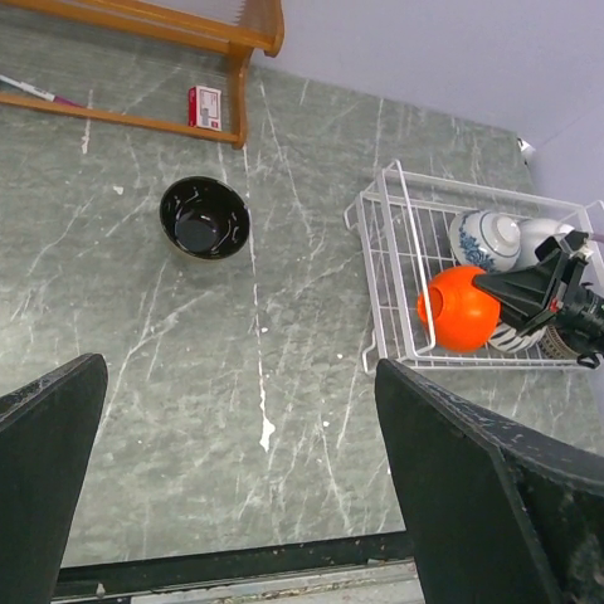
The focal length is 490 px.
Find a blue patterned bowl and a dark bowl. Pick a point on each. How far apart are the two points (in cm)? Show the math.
Blue patterned bowl: pixel (486, 238), depth ≈ 71.6 cm
Dark bowl: pixel (203, 214), depth ≈ 63.9 cm
Offset in the image plane ≈ 40.8 cm
Depth offset = 71.6 - 63.9 = 7.7 cm
Total distance = √(offset in the image plane² + depth offset²) = √(40.8² + 7.7²) = 41.5 cm
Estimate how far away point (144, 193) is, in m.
0.646
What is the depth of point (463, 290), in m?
0.585
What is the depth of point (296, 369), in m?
0.637
